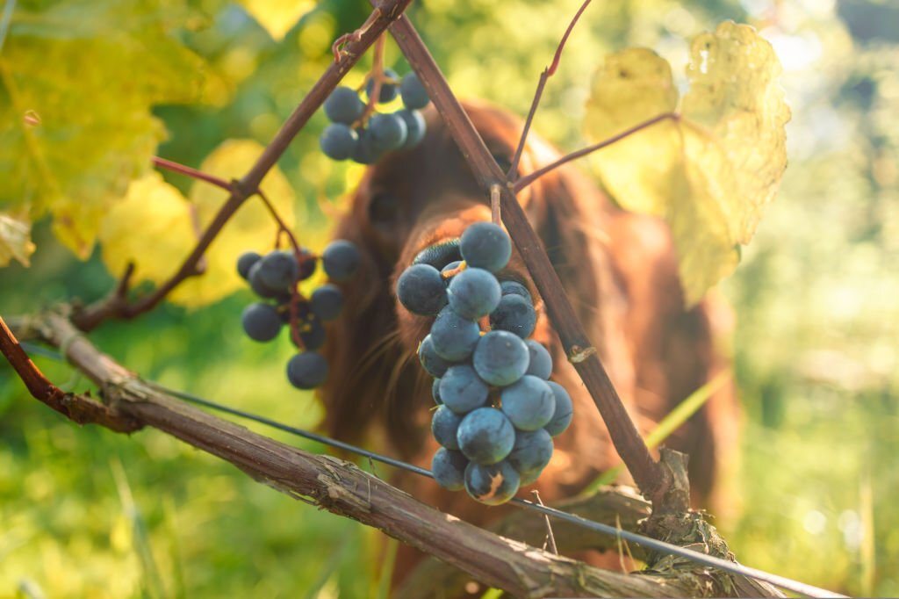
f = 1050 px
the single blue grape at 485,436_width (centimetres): 1.6
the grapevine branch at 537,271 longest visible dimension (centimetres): 19.1
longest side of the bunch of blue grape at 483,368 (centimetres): 8.1
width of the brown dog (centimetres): 25.3
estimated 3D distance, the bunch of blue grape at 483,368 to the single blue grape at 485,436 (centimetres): 2.0
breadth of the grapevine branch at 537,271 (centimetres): 0.7
